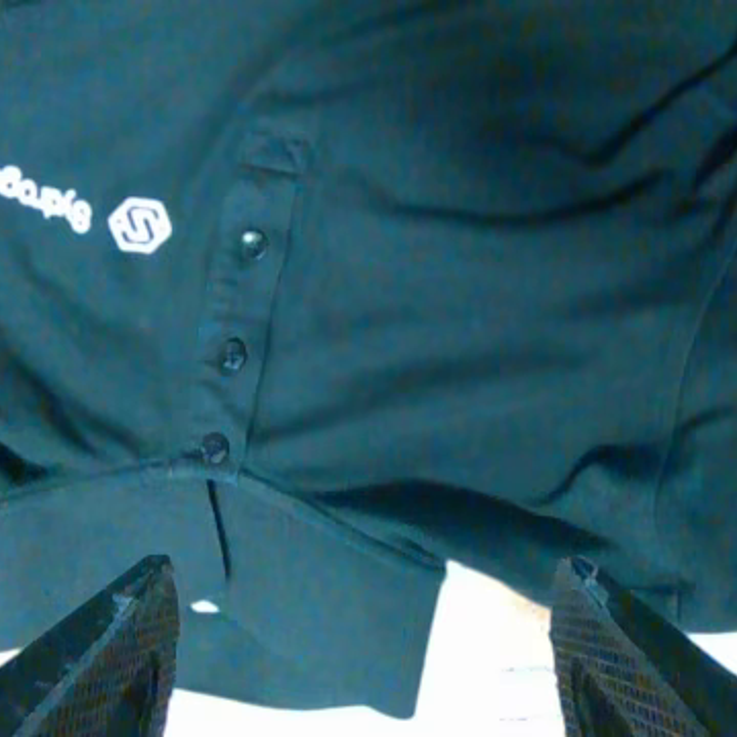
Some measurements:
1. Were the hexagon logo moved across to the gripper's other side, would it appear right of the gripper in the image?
yes
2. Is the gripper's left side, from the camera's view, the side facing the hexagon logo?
yes
